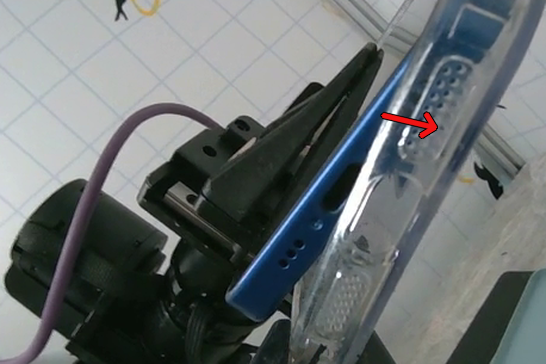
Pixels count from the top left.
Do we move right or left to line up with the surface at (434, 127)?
right
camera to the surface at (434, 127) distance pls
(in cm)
5.7 cm
